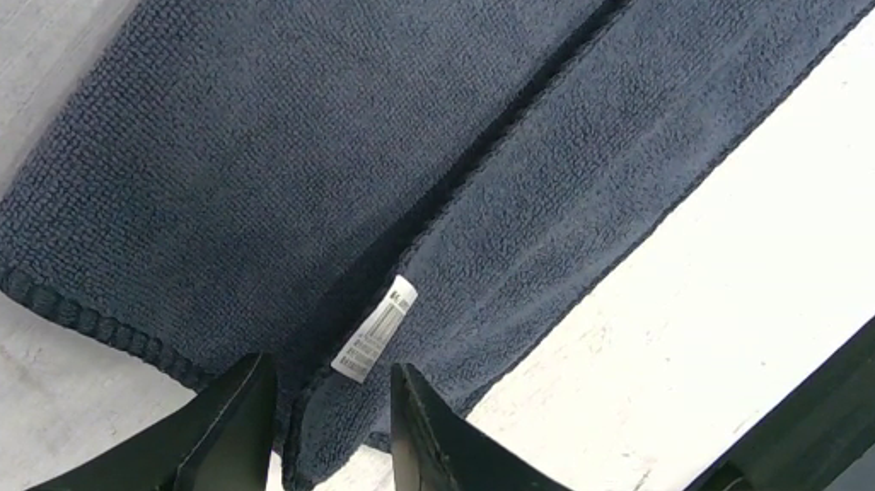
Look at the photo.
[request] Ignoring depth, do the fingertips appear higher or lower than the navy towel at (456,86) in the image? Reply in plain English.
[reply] The fingertips are lower in the image.
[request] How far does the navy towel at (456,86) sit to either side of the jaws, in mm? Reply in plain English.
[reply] In the left-right direction, the navy towel at (456,86) is displaced from the claw by 27 millimeters to the right.
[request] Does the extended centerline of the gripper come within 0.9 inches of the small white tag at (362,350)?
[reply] Yes.
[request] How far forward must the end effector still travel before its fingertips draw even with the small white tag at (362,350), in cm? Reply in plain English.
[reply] The forward offset of the small white tag at (362,350) from the gripper's fingertips along the gripper's pointing direction is 1.3 centimeters.
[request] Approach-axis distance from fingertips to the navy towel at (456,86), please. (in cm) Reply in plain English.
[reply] The forward offset of the navy towel at (456,86) from the gripper's fingertips along the gripper's pointing direction is 4.8 centimeters.
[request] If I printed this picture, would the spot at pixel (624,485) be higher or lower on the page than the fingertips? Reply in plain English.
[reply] The spot at pixel (624,485) is lower in the picture.
